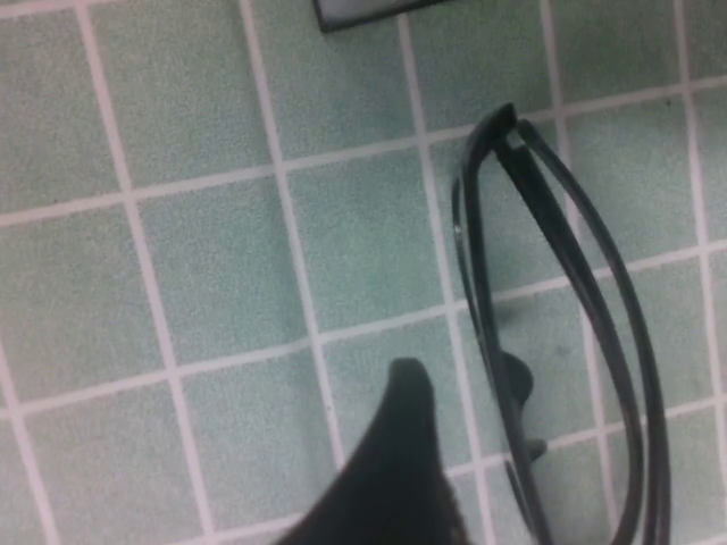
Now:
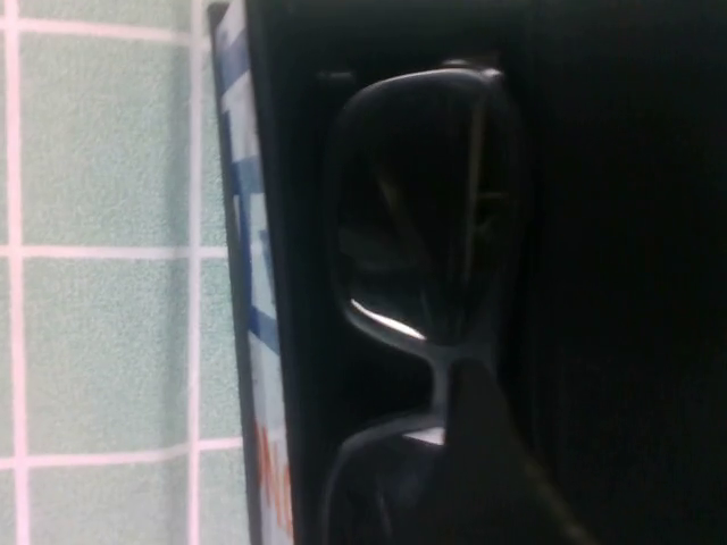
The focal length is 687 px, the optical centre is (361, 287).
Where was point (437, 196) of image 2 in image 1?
out of view
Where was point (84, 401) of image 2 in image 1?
out of view
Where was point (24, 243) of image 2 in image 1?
out of view
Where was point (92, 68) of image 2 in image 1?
out of view
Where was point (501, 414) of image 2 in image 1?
on the gripper
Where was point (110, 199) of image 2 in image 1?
out of view
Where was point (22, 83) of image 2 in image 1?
out of view
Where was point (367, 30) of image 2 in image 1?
out of view
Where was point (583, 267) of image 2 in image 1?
out of view
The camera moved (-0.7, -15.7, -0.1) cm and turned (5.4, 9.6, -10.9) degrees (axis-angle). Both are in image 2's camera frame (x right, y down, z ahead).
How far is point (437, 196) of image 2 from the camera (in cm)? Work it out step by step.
Same point in image 1: out of view, so can't triangulate
Depth ~ 14.5 cm
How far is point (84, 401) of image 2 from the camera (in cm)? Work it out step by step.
Same point in image 1: out of view, so can't triangulate
Depth ~ 16.6 cm
